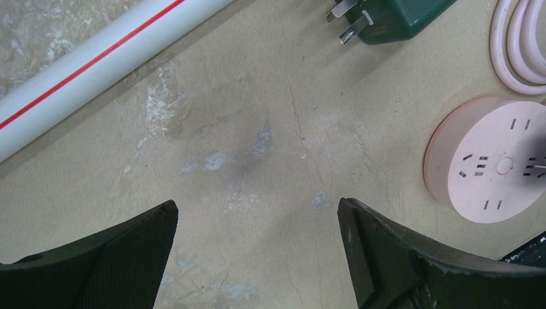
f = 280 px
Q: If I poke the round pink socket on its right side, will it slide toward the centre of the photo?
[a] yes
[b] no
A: a
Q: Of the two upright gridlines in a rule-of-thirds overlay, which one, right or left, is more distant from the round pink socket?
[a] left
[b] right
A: a
